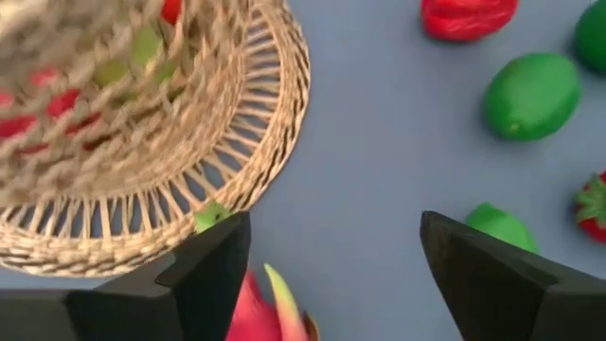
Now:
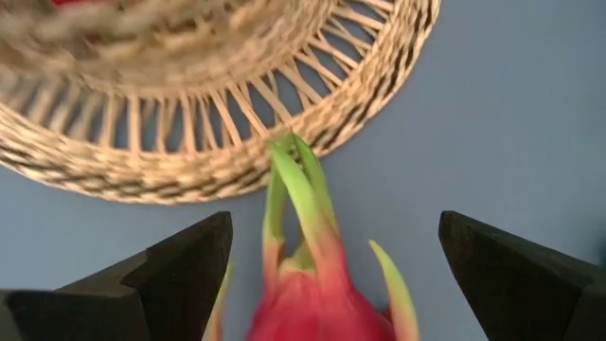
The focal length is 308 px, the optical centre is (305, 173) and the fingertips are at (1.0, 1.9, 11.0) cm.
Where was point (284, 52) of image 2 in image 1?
[205, 146]
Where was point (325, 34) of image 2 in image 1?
[232, 128]
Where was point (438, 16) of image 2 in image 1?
[308, 100]
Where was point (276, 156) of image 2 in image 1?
[205, 222]
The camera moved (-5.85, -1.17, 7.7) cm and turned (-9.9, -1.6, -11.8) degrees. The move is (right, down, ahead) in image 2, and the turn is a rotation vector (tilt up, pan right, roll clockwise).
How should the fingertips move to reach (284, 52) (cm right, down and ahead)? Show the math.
Match in image 1: (205, 146)
Lens distortion: small
Corrected for the turn = (205, 146) rotated by (9.9, 1.6, 11.8) degrees = (224, 72)
Disparity in x = 224 - 284 = -60 px
Pixels from centre = 224 - 305 = -81 px
Depth = (focal length * move right - pixels from centre * move ahead) / disparity = (308 * (-5.85) - (-81) * 7.7) / (-60) = (-1801.8 - (-623.7)) / (-60) = -1178.1 / (-60) = 19.6 cm
Right of the camera = (x - centre x) * depth / focal length = (284 - 305) * 19.6 / 308 = -1.3 cm
Down from the camera = (y - centre y) * depth / focal length = (52 - 173) * 19.6 / 308 = -7.7 cm
From the fingertips = (right, down, depth) - fingertips = (-1.3, -7.7, 19.6) - (1.0, 1.9, 11.0) = (-2.3, -9.6, 8.6) cm
Is that point where the fingertips would close? no
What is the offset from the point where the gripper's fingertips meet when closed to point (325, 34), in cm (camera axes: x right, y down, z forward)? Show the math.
Match in image 1: (232, 128)
Lens distortion: small
Corrected for the turn = (232, 128) rotated by (9.9, 1.6, 11.8) degrees = (255, 59)
Disparity in x = 255 - 325 = -70 px
Pixels from centre = 255 - 305 = -50 px
Depth = (focal length * move right - pixels from centre * move ahead) / disparity = (308 * (-5.85) - (-50) * 7.7) / (-70) = (-1801.8 - (-385)) / (-70) = -1416.8 / (-70) = 20.2 cm
Right of the camera = (x - centre x) * depth / focal length = (325 - 305) * 20.2 / 308 = 1.3 cm
Down from the camera = (y - centre y) * depth / focal length = (34 - 173) * 20.2 / 308 = -9.1 cm
From the fingertips = (right, down, depth) - fingertips = (1.3, -9.1, 20.2) - (1.0, 1.9, 11.0) = (0.3, -11.0, 9.2) cm
Is that point where the fingertips would close? no
